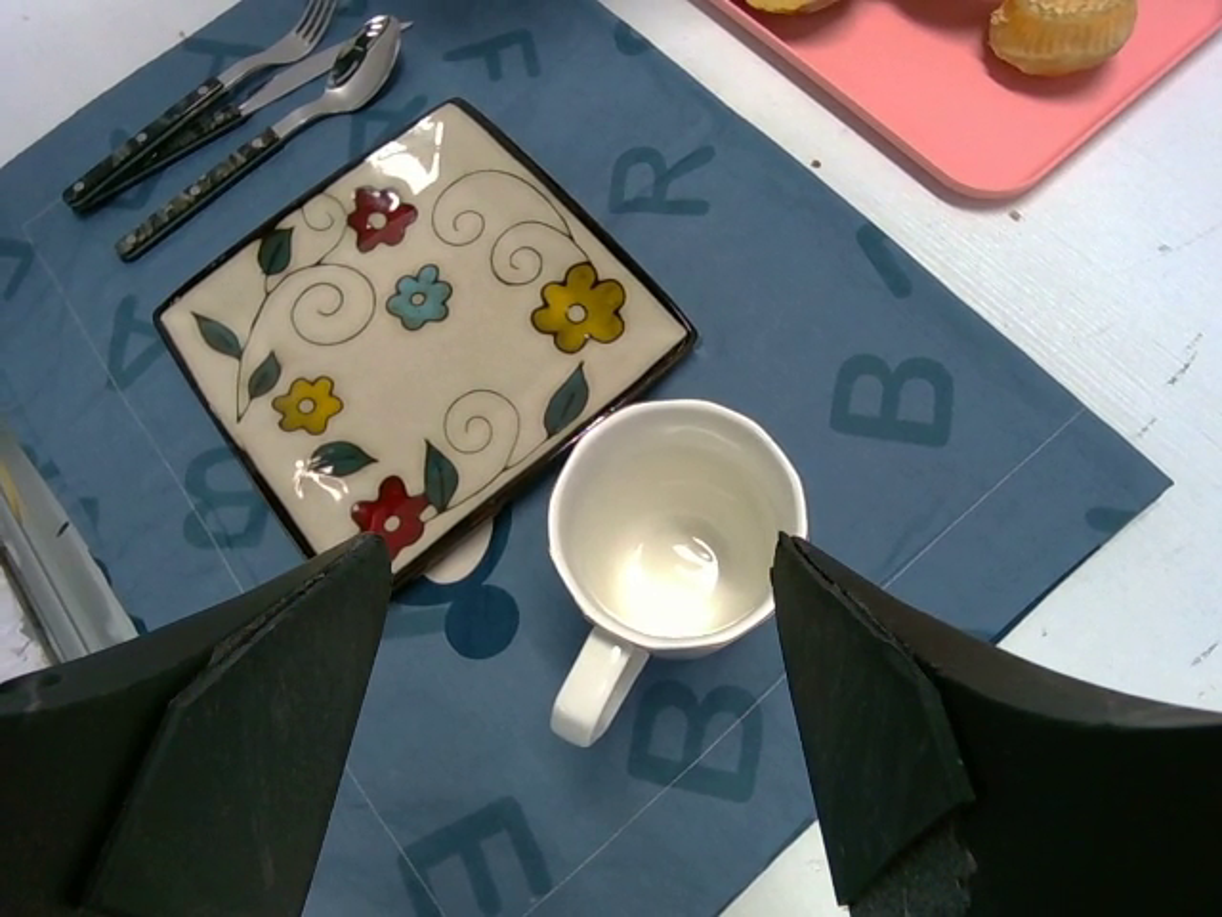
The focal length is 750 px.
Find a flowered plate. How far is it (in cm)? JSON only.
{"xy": [426, 325], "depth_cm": 39.0}
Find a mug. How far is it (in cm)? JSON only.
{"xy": [676, 495], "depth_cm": 28.5}
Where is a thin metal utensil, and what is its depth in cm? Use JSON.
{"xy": [96, 186], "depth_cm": 43.8}
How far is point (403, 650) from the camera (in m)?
0.345
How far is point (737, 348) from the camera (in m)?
0.378
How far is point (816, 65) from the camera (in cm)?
43.0
